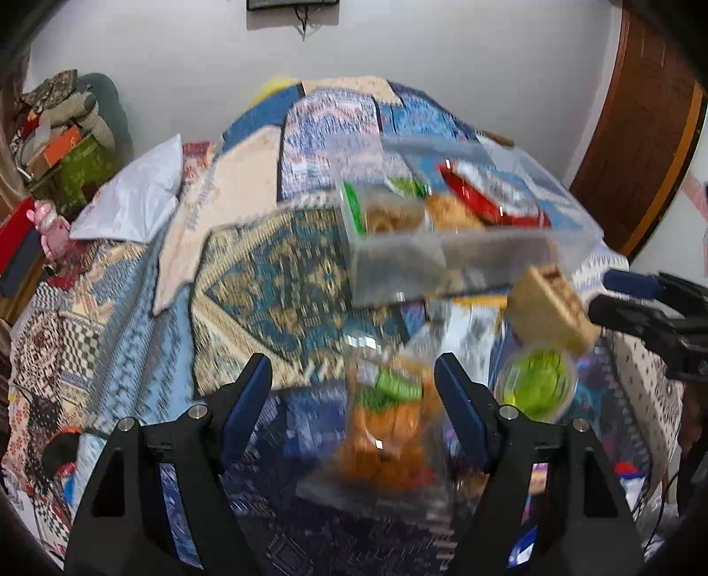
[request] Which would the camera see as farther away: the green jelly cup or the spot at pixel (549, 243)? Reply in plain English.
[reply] Of the green jelly cup and the spot at pixel (549, 243), the camera is farther from the spot at pixel (549, 243).
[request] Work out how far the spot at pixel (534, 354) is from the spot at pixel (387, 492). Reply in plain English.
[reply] Going straight from the spot at pixel (534, 354) to the spot at pixel (387, 492) covers 124 millimetres.
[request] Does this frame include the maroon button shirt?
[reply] no
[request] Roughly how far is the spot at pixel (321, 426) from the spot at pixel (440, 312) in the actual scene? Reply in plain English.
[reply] In the real scene, the spot at pixel (321, 426) and the spot at pixel (440, 312) are separated by 108 millimetres, point to point.
